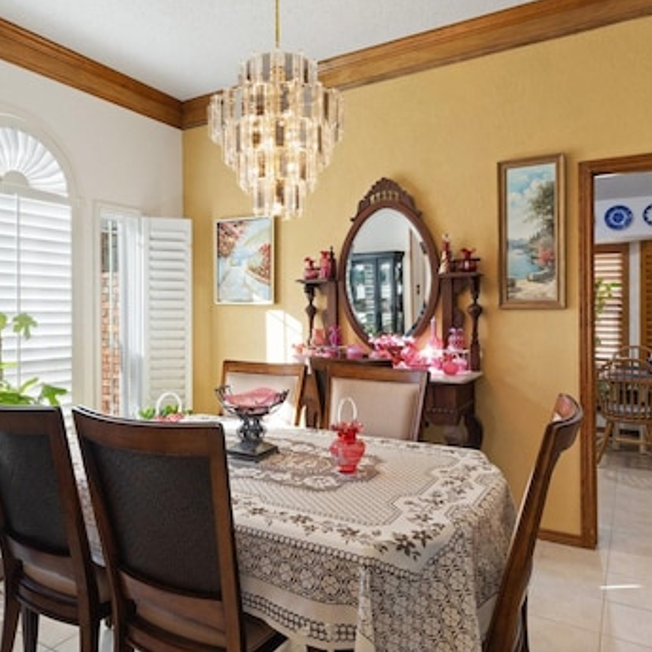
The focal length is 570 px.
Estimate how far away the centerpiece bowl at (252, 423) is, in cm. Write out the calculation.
Edges: (253, 388), (253, 461)
Actual size ≈ 26.8 cm
Size in pixels = 461 - 388 = 73 px
Depth = focal length * actual size / size in pixels = 570 * 26.8 / 73 = 209.3 cm
